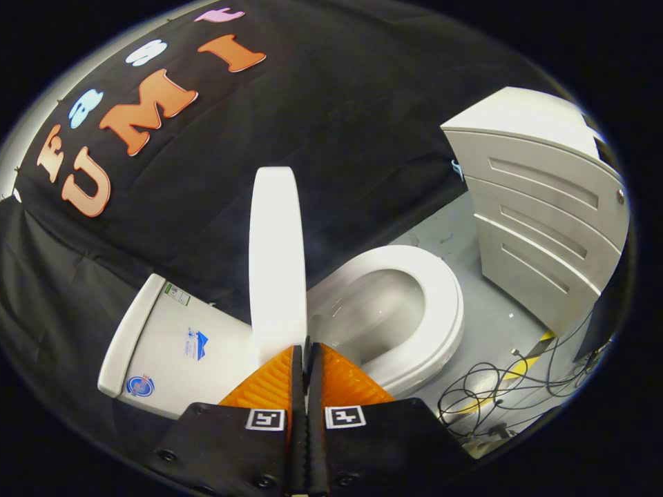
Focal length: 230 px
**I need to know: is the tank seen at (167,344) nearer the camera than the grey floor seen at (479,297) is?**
Yes.

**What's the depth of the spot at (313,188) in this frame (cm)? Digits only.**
94

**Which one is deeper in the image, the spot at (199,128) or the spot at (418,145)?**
spot at (418,145)

